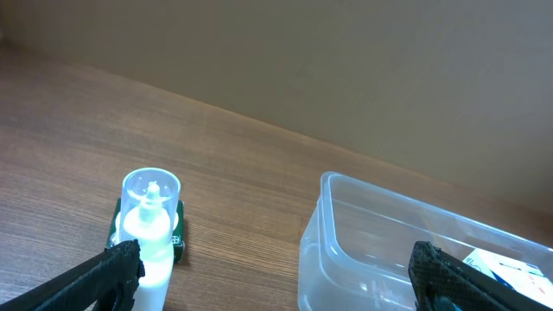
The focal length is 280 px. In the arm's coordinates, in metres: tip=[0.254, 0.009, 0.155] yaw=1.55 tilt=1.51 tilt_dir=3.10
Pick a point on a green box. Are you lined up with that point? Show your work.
Green box: pixel (179, 249)
Where the gripper would land, going straight down: below the image
Offset right in the image ≈ -0.044 m
Offset up in the image ≈ 0.117 m
Image right, in the arm's axes = (cos(yaw), sin(yaw)) = (cos(1.55), sin(1.55)) = (0.021, 1.000)
Image up, in the arm's axes = (-sin(yaw), cos(yaw)) = (-1.000, 0.021)
Move = offset right * image right + offset up * image up = -0.044 * (0.021, 1.000) + 0.117 * (-1.000, 0.021) = (-0.118, -0.042) m
Target = tip + move = (0.254, 0.009) + (-0.118, -0.042) = (0.136, -0.033) m
Distance to move = sqrt((-0.118)^2 + (-0.042)^2) = 0.125 m
Lined up (within 0.02 m)? 0.125 >= 0.02, so no
